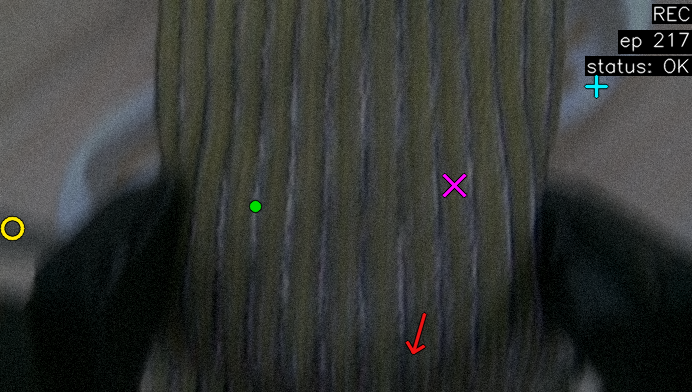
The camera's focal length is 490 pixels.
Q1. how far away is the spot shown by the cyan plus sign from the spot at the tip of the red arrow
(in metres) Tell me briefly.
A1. Close to 0.09 meters.

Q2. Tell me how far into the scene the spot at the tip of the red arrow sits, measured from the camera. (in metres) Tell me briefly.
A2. It's 0.08 meters away.

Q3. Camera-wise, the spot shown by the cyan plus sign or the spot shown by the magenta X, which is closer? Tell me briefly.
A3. The spot shown by the magenta X is the nearer one.

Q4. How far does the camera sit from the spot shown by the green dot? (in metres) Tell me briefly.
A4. Roughly 0.08 meters from the viewpoint.

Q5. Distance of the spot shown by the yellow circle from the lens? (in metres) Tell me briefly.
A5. I'd say 0.09 meters.

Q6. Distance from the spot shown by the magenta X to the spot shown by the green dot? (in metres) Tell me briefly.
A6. About 0.03 meters apart.

